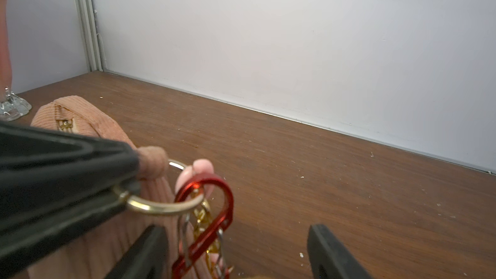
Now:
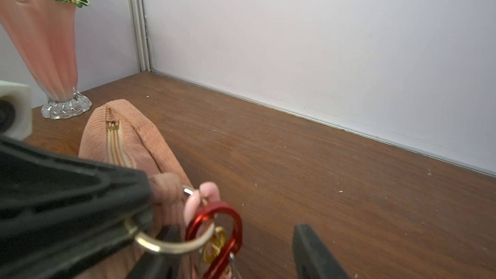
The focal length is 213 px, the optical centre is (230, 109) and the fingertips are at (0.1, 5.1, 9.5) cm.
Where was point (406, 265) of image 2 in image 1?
[358, 233]
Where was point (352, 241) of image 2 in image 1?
[314, 219]
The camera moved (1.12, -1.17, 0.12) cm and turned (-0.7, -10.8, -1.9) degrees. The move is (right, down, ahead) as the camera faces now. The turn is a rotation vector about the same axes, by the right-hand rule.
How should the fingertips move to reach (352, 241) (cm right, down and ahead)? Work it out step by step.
In image 1: (314, 219)
Lens distortion: small, but non-square pixels can throw off triangulation
Depth by eye ≈ 26.5 cm
Right of the camera ≈ 15.1 cm
Down from the camera ≈ 15.4 cm
Offset = (right, down, depth) − fingertips = (15.1, 15.4, 26.5) − (0.1, 5.1, 9.5) = (15.0, 10.3, 17.0) cm
If I closed now, would that point be between the fingertips? no
